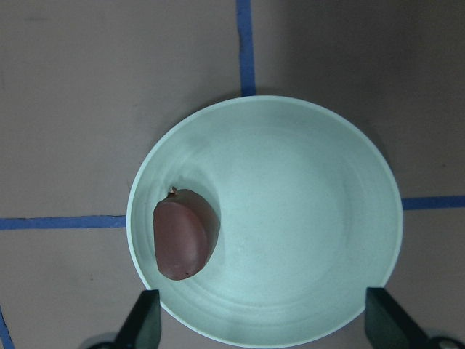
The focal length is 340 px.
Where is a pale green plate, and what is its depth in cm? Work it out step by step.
Pixel: (302, 193)
Opposite edges: (127, 221), (402, 221)
Span in pixels = 402 - 127 = 275 px
Physical span ≈ 19.7 cm
Depth = focal length × physical span / span in pixels = 340 × 19.7 / 275 = 24.4 cm
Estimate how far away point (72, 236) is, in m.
0.281
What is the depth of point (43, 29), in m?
0.237
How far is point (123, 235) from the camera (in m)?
0.278
